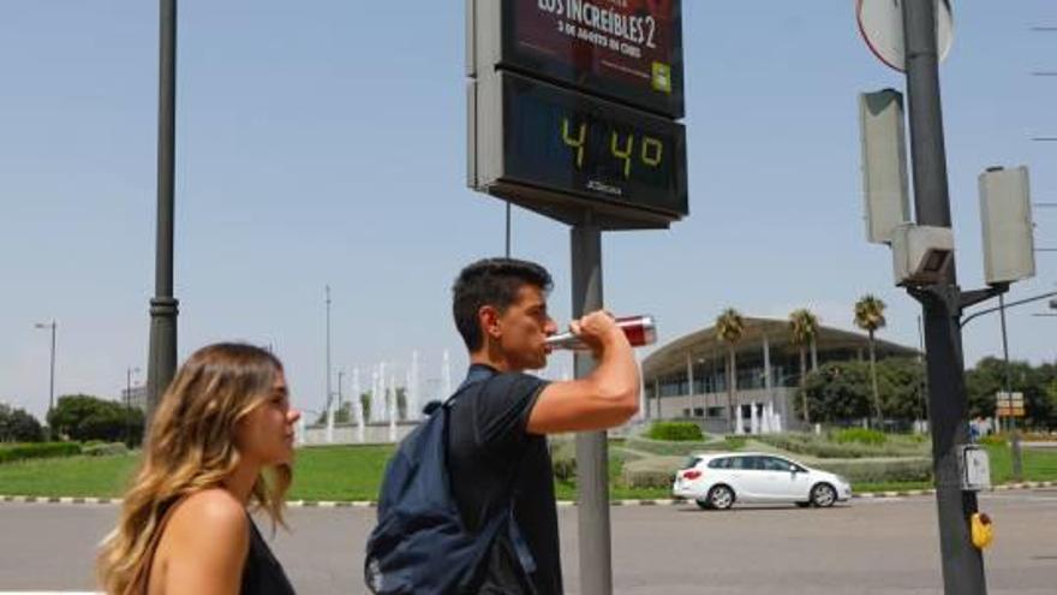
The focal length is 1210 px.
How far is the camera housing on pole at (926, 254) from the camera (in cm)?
591.4
